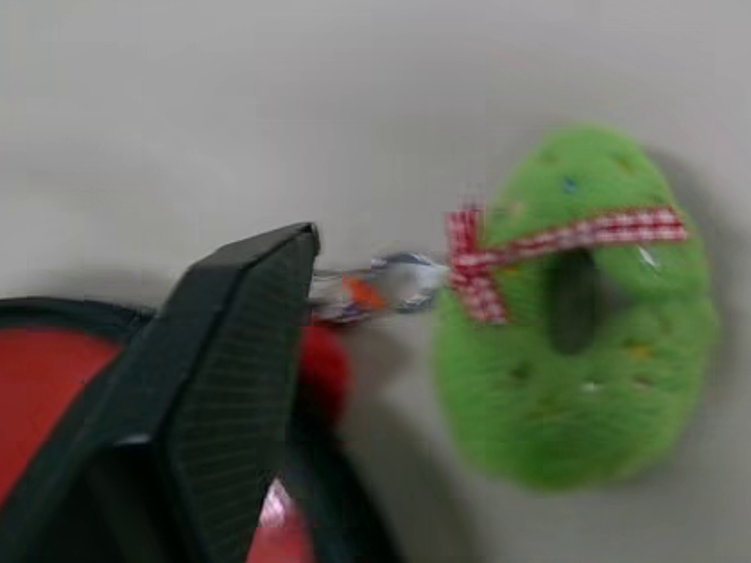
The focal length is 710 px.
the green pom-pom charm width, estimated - 5.9 cm
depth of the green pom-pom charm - 14.0 cm
